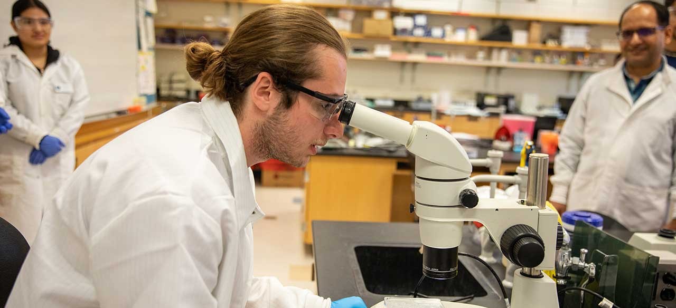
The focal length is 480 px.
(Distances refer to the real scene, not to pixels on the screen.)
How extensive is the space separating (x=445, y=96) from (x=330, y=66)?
5.38 m

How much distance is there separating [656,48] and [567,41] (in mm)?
4347

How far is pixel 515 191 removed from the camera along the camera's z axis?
4.51 feet

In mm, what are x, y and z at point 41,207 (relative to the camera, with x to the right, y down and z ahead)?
(-1684, 305, 2711)

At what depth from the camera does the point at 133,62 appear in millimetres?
4516

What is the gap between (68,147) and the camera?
2.91m

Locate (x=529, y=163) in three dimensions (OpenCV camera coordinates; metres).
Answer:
(0.36, 0.02, 0.90)

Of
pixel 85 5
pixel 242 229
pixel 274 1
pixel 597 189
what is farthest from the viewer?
pixel 274 1

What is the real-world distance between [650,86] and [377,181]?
1.71m

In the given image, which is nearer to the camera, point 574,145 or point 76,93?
point 574,145

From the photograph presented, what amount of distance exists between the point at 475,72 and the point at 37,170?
5.37 metres

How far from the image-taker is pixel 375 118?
2.93 ft

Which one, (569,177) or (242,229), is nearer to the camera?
(242,229)

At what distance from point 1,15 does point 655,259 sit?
124 inches

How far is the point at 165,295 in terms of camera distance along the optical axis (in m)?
0.69

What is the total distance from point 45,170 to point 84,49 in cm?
118

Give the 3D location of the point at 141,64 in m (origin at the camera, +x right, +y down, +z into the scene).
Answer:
(-1.95, -0.89, 4.73)

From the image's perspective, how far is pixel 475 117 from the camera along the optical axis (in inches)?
222

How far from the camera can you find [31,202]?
2.63m

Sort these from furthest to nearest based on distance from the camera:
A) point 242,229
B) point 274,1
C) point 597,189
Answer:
1. point 274,1
2. point 597,189
3. point 242,229

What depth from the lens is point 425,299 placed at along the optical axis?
40.3 inches

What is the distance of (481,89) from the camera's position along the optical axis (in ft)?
21.6
